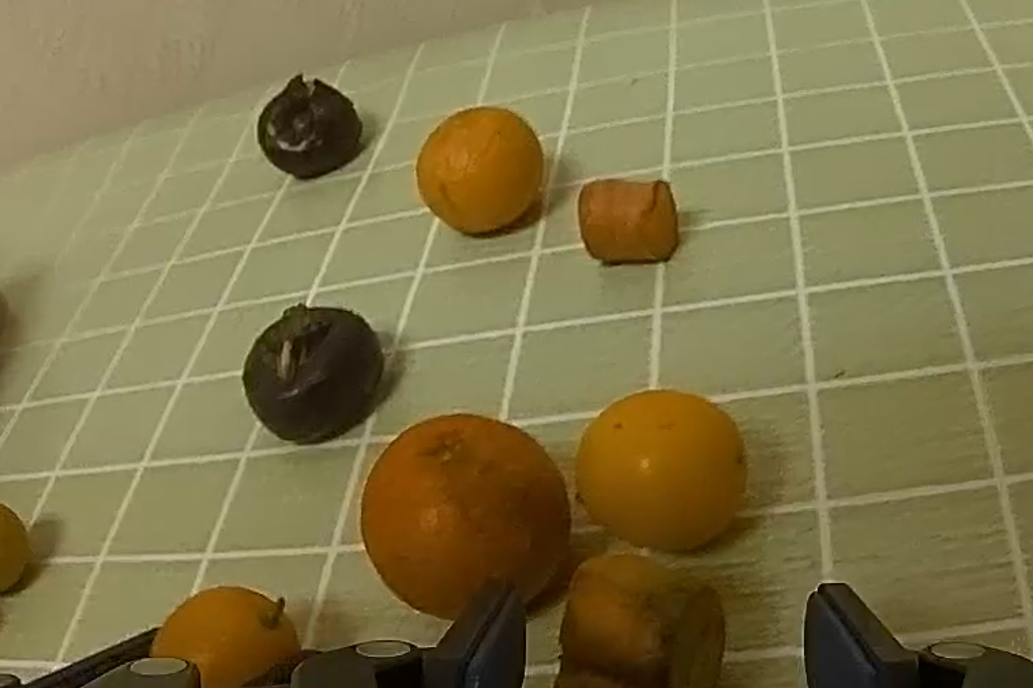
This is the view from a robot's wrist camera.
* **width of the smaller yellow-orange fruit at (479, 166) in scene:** 4 centimetres
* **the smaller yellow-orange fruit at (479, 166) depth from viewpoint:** 29 centimetres
